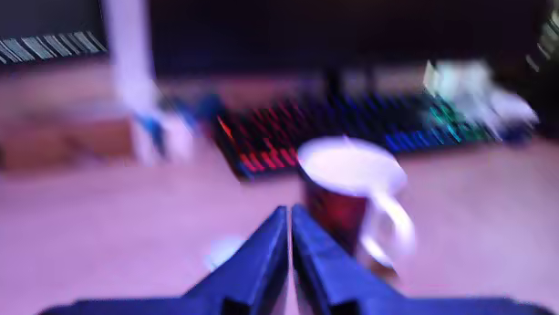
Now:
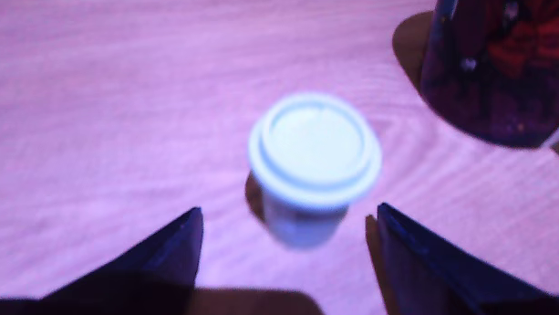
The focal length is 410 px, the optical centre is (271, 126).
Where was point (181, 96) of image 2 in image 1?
[181, 251]
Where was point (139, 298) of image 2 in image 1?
on the gripper
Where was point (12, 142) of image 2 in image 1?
[99, 276]
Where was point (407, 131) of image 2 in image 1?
hidden
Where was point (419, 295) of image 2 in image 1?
on the gripper
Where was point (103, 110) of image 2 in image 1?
[142, 260]
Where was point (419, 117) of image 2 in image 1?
hidden
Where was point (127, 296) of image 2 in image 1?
on the gripper
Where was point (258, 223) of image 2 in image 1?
hidden
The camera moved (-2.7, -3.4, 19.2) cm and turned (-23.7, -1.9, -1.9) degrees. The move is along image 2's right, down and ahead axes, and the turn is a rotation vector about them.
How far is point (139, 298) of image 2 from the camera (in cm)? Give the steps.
Match in image 1: it moves with the camera, so can't triangulate
Estimated depth ≈ 8.5 cm
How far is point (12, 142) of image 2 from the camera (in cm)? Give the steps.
Match in image 1: (99, 276)
Lens distortion: small
With the camera's turn undone = (99, 276) rotated by (23.7, 1.9, 1.9) degrees = (122, 94)
Disparity in x = 122 − 12 = 110 px
Pixels from centre = 122 − 271 = -149 px
Depth = (focal length × move right − pixels from centre × move ahead) ÷ disparity = (410 × (-2.7) − (-149) × 19.2) ÷ 110 = (-1107 − (-2860.8)) ÷ 110 = 1753.8 ÷ 110 = 15.9 cm
